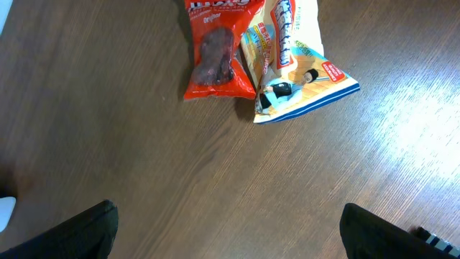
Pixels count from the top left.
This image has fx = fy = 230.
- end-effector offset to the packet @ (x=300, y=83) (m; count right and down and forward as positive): [0.089, -0.003, 0.216]
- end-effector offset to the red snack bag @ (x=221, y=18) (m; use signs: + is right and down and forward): [-0.010, -0.076, 0.248]
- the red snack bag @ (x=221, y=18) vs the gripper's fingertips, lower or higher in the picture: higher
